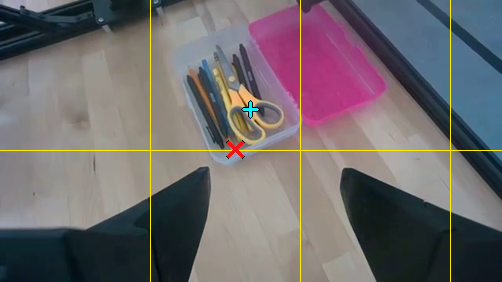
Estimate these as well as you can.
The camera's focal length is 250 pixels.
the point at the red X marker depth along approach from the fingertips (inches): 9
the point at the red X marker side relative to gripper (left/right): left
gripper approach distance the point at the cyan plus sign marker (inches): 11
